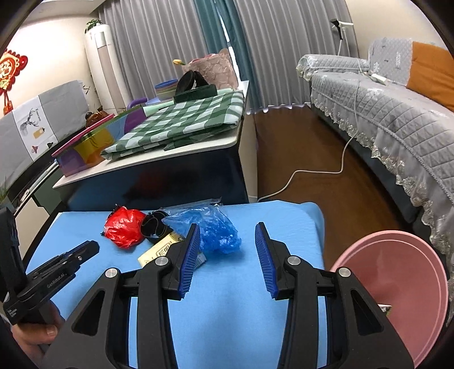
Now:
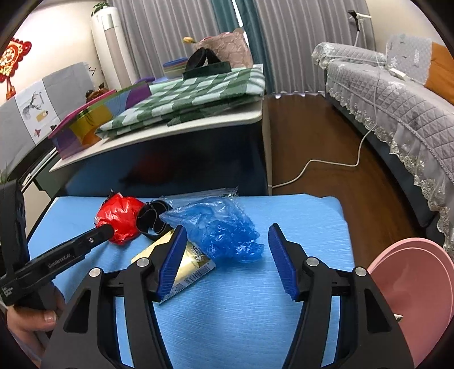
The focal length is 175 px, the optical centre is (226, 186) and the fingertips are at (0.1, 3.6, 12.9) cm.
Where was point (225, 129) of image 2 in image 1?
[210, 153]
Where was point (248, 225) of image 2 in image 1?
[228, 223]
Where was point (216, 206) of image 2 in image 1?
[203, 211]
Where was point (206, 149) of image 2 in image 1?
[196, 168]
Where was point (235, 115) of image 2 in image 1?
[217, 141]
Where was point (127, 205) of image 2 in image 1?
[131, 215]
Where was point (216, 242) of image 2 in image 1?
[204, 237]
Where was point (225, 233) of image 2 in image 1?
[210, 230]
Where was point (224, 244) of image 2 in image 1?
[210, 238]
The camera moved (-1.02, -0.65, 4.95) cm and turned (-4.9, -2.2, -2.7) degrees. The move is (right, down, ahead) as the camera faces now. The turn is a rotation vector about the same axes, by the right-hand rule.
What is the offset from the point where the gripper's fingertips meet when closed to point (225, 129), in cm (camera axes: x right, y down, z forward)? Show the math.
Same point in image 1: (210, 153)
Lens distortion: small
With the camera's turn undone = (210, 153) rotated by (4.9, 2.2, 2.7) degrees = (218, 137)
Disparity in y = 137 - 129 = 8 px, too small to triangulate
Depth ≈ 16.3 cm
Right of the camera ≈ -0.1 cm
Down from the camera ≈ -5.5 cm
From the fingertips = (right, down, depth) - fingertips = (-0.1, -5.5, 16.3) - (0.1, 3.6, 12.9) = (-0.2, -9.1, 3.4) cm
Between the fingers? no
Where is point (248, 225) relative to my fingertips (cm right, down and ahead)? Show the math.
Same point in image 1: (228, 223)
Lens distortion: small
With the camera's turn undone = (228, 223) rotated by (4.9, 2.2, 2.7) degrees = (233, 208)
Disparity in y = 208 - 225 = -17 px
Pixels from centre = 208 - 186 = 22 px
Depth = (focal length · move down - pixels from centre · move ahead) / disparity = (175 · (-0.65) - 22 · 4.95) / (-17) = (-113.75 - 108.9) / (-17) = -222.65 / (-17) = 13.1 cm
Right of the camera = (x - centre x) · depth / focal length = (248 - 226) · 13.1 / 175 = 1.6 cm
Down from the camera = (y - centre y) · depth / focal length = (225 - 186) · 13.1 / 175 = 2.9 cm
From the fingertips = (right, down, depth) - fingertips = (1.6, 2.9, 13.1) - (0.1, 3.6, 12.9) = (1.5, -0.7, 0.2) cm
Between the fingers? yes
